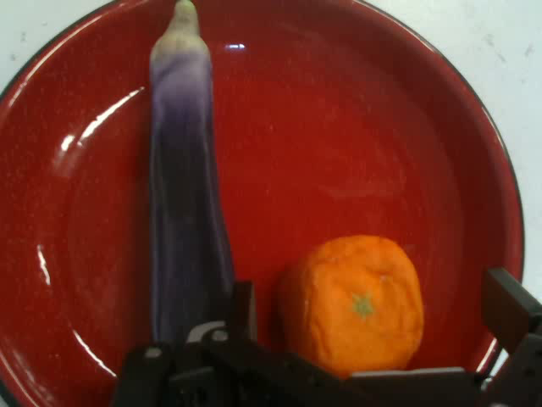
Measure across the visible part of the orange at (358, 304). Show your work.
True size ≈ 5.8 cm
Endpoints: (281, 316), (420, 296)
Size in pixels = √((420 − 281)² + (316 − 296)²) = 140 px
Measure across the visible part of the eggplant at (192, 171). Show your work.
True size ≈ 2.9 cm
Endpoints: (150, 172), (216, 171)
Size in pixels = √((216 − 150)² + (172 − 171)²) = 66 px
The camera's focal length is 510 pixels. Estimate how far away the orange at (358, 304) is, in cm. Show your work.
Depth = focal length × true size / size in pixels = 510 × 5.8 / 140 = 21.1 cm
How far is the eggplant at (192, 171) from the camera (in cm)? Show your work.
Depth = focal length × true size / size in pixels = 510 × 2.9 / 66 = 22.4 cm
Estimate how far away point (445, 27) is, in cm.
31.2
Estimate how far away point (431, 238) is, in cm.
26.0
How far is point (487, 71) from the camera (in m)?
0.302
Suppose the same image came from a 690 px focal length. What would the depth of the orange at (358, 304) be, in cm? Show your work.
Depth = focal length × true size / size in pixels = 690 × 5.8 / 140 = 28.6 cm
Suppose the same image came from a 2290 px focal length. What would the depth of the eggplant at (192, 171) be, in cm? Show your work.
Depth = focal length × true size / size in pixels = 2290 × 2.9 / 66 = 100.6 cm
